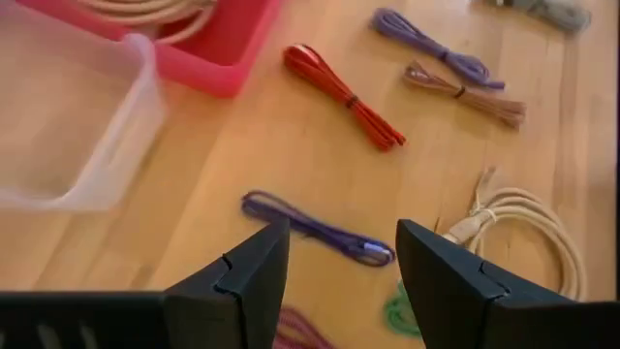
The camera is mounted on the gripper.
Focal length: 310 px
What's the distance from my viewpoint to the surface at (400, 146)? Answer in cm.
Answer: The distance between the camera and the surface at (400, 146) comes out to 34.6 centimetres.
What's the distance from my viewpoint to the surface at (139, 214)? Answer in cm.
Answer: The distance between the camera and the surface at (139, 214) comes out to 27.3 centimetres.
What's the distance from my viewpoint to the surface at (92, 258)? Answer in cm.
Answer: The distance between the camera and the surface at (92, 258) comes out to 25.7 centimetres.
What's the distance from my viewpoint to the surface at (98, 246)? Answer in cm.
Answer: The distance between the camera and the surface at (98, 246) comes out to 26.0 centimetres.
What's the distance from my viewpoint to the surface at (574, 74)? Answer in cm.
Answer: The distance between the camera and the surface at (574, 74) comes out to 43.8 centimetres.
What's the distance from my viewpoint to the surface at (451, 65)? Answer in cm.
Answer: The distance between the camera and the surface at (451, 65) comes out to 38.5 centimetres.
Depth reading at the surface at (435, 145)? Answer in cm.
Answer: The surface at (435, 145) appears at a camera distance of 35.6 centimetres.
